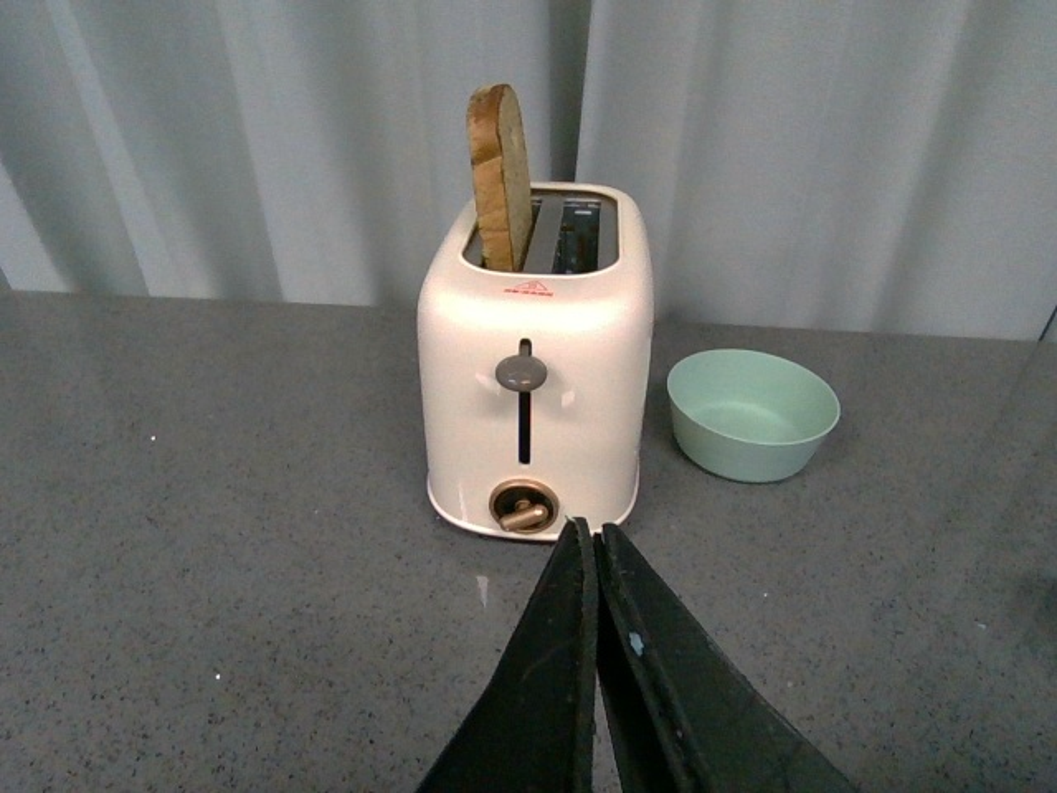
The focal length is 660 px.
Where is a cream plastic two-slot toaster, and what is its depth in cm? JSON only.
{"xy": [534, 356], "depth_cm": 31.6}
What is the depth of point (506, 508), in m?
0.37
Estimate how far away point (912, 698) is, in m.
0.32
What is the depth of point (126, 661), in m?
0.34
